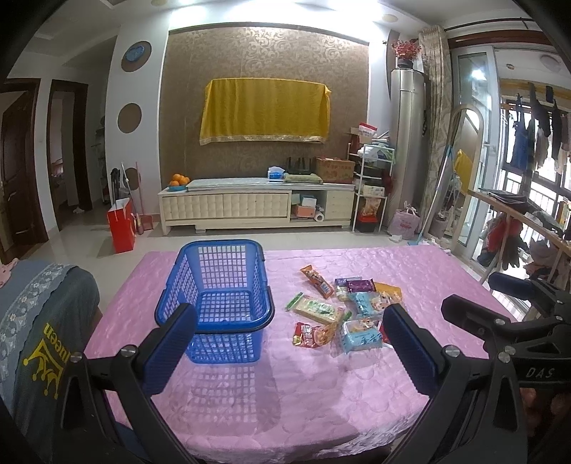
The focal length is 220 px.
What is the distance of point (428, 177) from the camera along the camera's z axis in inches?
71.12

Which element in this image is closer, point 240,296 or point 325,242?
point 240,296

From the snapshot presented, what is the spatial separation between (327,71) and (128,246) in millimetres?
2386

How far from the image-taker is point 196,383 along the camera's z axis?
0.273 m

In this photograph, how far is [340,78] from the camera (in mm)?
1688

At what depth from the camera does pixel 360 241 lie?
1.804 metres

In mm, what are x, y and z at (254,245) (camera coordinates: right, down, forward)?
(-76, 12, 472)

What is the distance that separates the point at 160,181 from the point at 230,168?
738 millimetres

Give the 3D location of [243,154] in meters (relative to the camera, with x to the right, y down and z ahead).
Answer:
(-0.428, -0.799, 1.904)

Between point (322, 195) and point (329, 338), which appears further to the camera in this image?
point (322, 195)

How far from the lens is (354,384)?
292 millimetres

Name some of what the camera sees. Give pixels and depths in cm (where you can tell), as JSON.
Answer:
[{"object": "empty blue plastic basket", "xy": [218, 307], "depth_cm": 44.5}, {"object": "pink-covered table", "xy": [271, 400], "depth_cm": 26.5}, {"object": "cream TV cabinet", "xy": [250, 207], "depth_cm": 178.0}, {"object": "red bag", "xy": [121, 230], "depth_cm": 134.5}, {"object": "grey cover", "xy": [39, 321]}]

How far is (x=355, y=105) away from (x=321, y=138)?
54.6cm

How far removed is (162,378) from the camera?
0.212 feet

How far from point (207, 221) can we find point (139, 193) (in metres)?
0.871

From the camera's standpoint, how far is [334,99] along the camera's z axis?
70.08 inches

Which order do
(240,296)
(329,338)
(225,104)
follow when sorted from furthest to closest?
(225,104), (240,296), (329,338)

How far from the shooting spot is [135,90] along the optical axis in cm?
136.1
